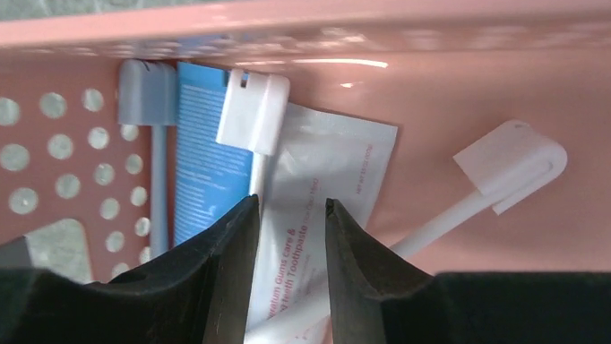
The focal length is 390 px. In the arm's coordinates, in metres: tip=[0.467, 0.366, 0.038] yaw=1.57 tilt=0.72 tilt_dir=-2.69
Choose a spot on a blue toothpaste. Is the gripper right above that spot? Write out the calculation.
Blue toothpaste: at (212, 178)
Going straight down, the gripper lands at: (298, 198)
Error right in the picture ~ -0.034 m
Error up in the picture ~ 0.007 m
Picture right, in the arm's axes = (cos(yaw), sin(yaw)) = (cos(1.57), sin(1.57)) = (0.001, 1.000)
Picture up, in the arm's axes = (-sin(yaw), cos(yaw)) = (-1.000, 0.001)
Move = error right * picture right + error up * picture up = -0.034 * (0.001, 1.000) + 0.007 * (-1.000, 0.001) = (-0.007, -0.034) m
Goal = tip + move = (0.467, 0.366) + (-0.007, -0.034) = (0.460, 0.332) m
Distance to move = sqrt((-0.007)**2 + (-0.034)**2) = 0.035 m
Lined up (within 0.02 m)? 0.035 >= 0.02, so no
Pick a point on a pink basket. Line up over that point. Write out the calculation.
Pink basket: at (442, 59)
Going straight down, the gripper lands at: (298, 198)
Error right in the picture ~ 0.050 m
Error up in the picture ~ 0.054 m
Picture right, in the arm's axes = (cos(yaw), sin(yaw)) = (cos(1.57), sin(1.57)) = (0.001, 1.000)
Picture up, in the arm's axes = (-sin(yaw), cos(yaw)) = (-1.000, 0.001)
Move = error right * picture right + error up * picture up = 0.050 * (0.001, 1.000) + 0.054 * (-1.000, 0.001) = (-0.054, 0.050) m
Goal = tip + move = (0.467, 0.366) + (-0.054, 0.050) = (0.413, 0.416) m
Distance to move = sqrt((-0.054)**2 + 0.050**2) = 0.074 m
Lined up before moving (within 0.02 m)? 0.074 >= 0.02, so no
